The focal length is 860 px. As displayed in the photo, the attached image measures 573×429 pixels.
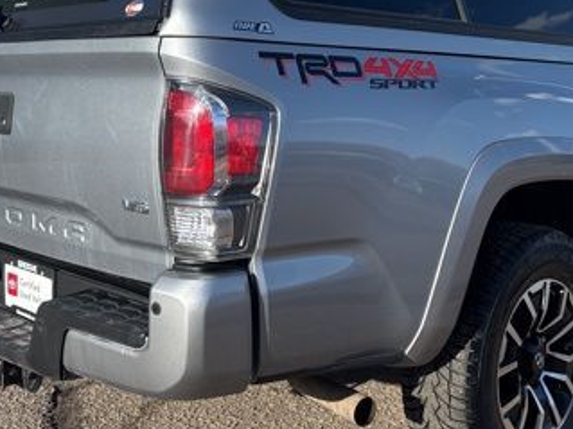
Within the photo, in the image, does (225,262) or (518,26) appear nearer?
(225,262)

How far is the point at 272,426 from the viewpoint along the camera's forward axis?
11.8 ft

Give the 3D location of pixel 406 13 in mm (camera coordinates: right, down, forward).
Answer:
(381, -640, 2671)

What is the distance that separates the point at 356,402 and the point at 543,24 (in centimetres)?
162

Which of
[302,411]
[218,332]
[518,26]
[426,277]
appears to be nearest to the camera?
[218,332]

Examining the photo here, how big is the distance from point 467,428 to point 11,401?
6.89ft

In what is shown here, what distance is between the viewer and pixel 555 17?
3307 mm

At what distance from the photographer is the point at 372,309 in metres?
2.50

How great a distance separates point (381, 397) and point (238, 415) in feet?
2.12

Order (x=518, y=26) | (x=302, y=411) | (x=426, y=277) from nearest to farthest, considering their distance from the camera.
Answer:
(x=426, y=277) < (x=518, y=26) < (x=302, y=411)

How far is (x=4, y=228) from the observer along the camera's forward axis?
9.85 feet

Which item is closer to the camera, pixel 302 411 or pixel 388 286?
pixel 388 286

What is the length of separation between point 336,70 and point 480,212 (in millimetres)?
690

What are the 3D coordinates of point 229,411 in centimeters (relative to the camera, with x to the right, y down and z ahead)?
(-23, 82, 374)

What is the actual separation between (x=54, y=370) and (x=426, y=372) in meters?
1.14

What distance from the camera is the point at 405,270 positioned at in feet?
8.34

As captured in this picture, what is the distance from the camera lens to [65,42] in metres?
2.56

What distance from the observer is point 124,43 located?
232cm

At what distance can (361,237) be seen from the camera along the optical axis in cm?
244

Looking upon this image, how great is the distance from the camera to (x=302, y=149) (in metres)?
2.27

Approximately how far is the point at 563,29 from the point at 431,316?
1418mm

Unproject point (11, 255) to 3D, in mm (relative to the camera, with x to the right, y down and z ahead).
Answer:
(-913, 131, 3020)

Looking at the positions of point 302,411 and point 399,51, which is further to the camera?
point 302,411
